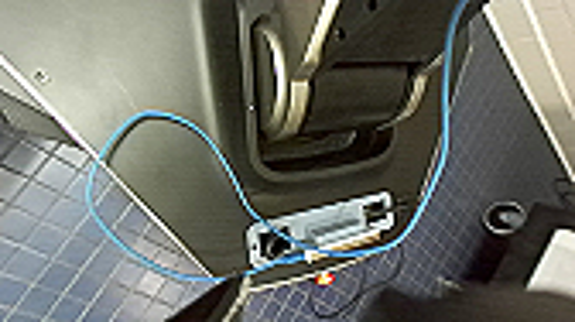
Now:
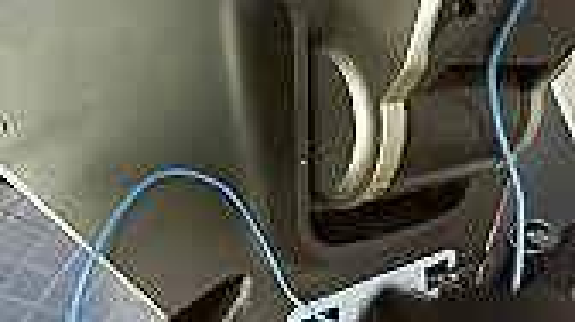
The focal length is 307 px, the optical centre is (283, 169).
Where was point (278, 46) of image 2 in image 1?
[229, 25]
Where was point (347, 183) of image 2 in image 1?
[276, 115]
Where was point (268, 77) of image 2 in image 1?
[224, 48]
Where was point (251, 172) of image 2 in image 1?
[215, 118]
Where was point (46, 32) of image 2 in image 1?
[73, 18]
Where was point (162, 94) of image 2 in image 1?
[150, 60]
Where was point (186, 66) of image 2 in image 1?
[167, 42]
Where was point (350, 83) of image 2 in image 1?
[272, 45]
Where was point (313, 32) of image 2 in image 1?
[253, 16]
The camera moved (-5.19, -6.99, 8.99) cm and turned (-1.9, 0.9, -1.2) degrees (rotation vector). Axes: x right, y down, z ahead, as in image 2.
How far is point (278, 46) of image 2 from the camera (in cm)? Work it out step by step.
Match in image 1: (229, 25)
Lens distortion: small
Corrected for the turn = (229, 25) rotated by (1.9, -0.9, 1.2) degrees = (226, 11)
Parallax in x = 226 − 278 = -52 px
Pixels from centre = 226 − 283 = -57 px
Depth = (focal length × move right − pixels from centre × move ahead) ÷ parallax = (307 × (-5.19) − (-57) × 8.99) ÷ (-52) = (-1593.33 − (-512.43)) ÷ (-52) = -1080.9 ÷ (-52) = 20.8 cm
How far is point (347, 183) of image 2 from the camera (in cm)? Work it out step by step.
Match in image 1: (276, 115)
Lens distortion: small
Corrected for the turn = (276, 115) rotated by (1.9, -0.9, 1.2) degrees = (272, 104)
Parallax in y = 104 − 183 = -79 px
Pixels from centre = 104 − 169 = -65 px
Depth = (focal length × move down − pixels from centre × move ahead) ÷ parallax = (307 × (-6.99) − (-65) × 8.99) ÷ (-79) = (-2145.93 − (-584.35)) ÷ (-79) = -1561.58 ÷ (-79) = 19.8 cm
